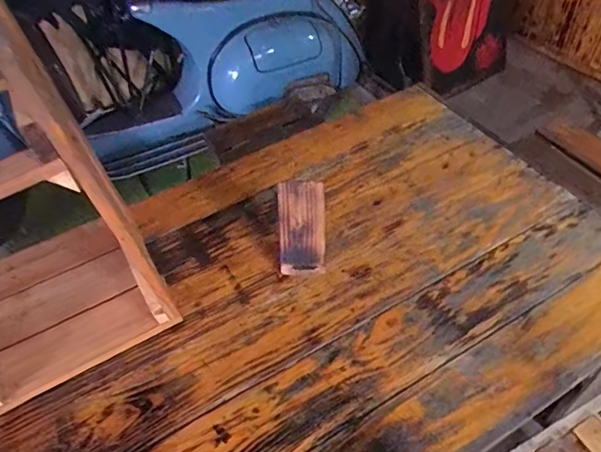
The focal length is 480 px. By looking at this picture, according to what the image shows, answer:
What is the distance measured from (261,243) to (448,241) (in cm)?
32.9

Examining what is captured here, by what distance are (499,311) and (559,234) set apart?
206mm

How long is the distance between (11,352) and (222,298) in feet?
1.070

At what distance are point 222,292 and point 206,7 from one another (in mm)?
1113

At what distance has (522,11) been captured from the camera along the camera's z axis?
2.317 metres

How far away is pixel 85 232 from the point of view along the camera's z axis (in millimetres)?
814

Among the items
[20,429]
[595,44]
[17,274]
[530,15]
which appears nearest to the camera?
[20,429]

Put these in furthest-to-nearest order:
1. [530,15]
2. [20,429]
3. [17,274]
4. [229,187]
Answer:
[530,15], [229,187], [17,274], [20,429]

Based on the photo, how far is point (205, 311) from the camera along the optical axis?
770 mm

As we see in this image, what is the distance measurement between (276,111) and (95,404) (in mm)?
1126

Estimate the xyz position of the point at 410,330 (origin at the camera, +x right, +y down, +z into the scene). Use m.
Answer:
(0.168, 0.159, 0.734)

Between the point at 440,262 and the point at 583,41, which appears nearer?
the point at 440,262

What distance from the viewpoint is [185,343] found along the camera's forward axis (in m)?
0.733

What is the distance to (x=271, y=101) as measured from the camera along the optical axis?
1601mm

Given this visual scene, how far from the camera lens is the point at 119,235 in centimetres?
60.8

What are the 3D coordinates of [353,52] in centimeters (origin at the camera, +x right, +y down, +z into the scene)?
(20.6, -67.6, 187.6)

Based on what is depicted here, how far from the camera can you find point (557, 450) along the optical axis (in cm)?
74.0

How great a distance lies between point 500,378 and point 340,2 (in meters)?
1.559

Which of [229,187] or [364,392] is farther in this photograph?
[229,187]

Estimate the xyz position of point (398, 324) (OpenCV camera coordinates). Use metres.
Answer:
(0.152, 0.152, 0.742)

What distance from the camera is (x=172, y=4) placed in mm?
1422

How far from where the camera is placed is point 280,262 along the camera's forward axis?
816 millimetres

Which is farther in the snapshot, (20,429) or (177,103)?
(177,103)
